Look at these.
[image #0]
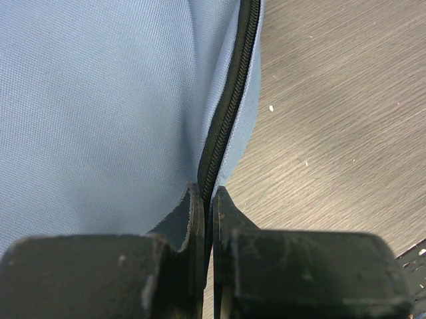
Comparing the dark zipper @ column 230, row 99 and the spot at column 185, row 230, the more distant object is the dark zipper @ column 230, row 99.
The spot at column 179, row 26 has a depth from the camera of 17.6 cm.
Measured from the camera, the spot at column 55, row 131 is 17.3 cm away.
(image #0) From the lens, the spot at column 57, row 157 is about 17.5 cm away.
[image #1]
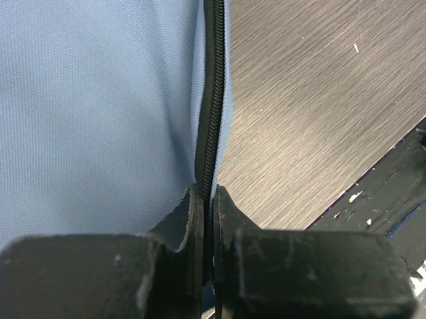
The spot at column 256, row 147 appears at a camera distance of 22.0 cm.
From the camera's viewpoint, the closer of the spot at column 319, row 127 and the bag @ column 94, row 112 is the bag @ column 94, row 112.
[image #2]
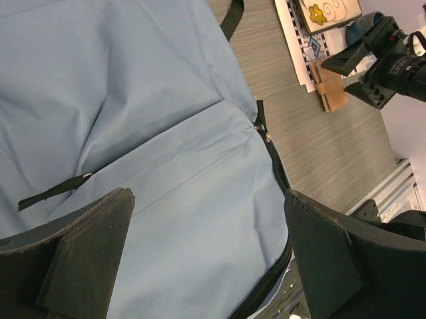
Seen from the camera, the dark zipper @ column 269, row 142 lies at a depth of 36.1 cm.
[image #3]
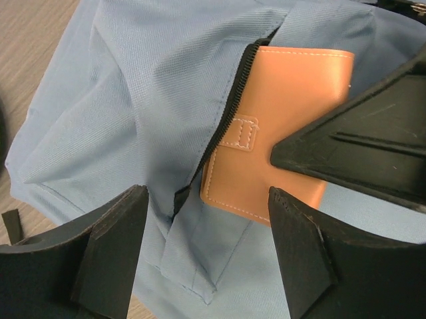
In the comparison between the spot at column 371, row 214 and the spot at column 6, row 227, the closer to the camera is the spot at column 371, row 214.
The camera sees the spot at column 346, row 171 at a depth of 12.9 cm.
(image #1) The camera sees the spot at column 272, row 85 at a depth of 22.3 cm.
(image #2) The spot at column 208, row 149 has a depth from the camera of 28.6 cm.
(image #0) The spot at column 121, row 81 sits 17.6 cm from the camera.
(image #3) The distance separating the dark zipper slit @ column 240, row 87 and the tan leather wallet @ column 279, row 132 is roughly 3.6 cm.
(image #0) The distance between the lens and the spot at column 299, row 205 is 24.3 cm.
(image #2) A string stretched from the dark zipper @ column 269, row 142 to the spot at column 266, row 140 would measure 0.7 cm.
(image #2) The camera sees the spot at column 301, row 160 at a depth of 48.9 cm.
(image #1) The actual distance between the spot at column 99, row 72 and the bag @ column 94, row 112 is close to 2.8 cm.
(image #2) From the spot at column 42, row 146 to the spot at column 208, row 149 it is 15.3 cm.
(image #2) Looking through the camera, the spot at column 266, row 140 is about 35.9 cm away.
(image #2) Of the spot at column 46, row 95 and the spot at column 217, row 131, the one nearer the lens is the spot at column 46, row 95.
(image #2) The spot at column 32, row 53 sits 18.7 cm from the camera.
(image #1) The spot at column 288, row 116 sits 22.5 cm from the camera.
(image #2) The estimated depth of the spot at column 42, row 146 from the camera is 19.8 cm.
